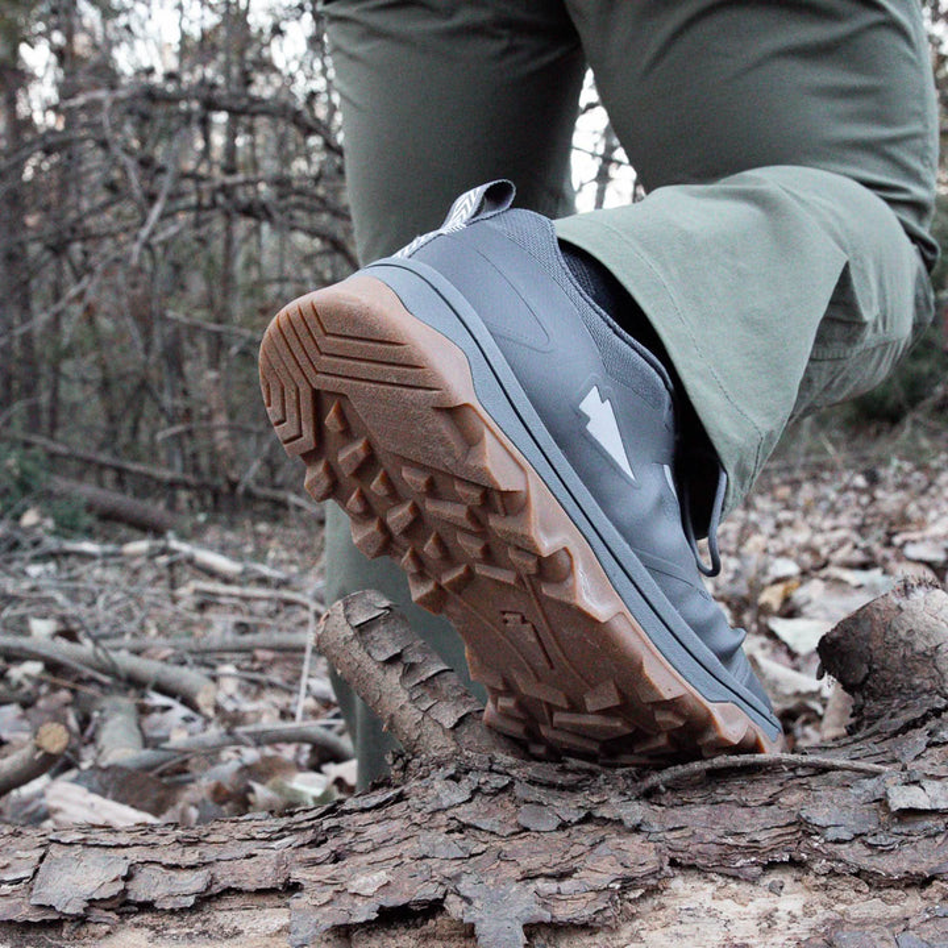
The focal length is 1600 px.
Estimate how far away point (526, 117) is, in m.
0.903
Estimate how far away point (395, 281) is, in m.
0.651
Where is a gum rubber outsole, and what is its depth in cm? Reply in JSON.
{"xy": [478, 532], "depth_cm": 64.9}
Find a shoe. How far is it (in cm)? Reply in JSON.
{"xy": [518, 486], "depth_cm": 63.5}
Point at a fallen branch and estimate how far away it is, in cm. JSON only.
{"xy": [169, 474], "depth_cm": 356.4}
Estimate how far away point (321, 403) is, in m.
0.663
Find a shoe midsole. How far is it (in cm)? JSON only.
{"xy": [564, 483], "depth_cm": 66.1}
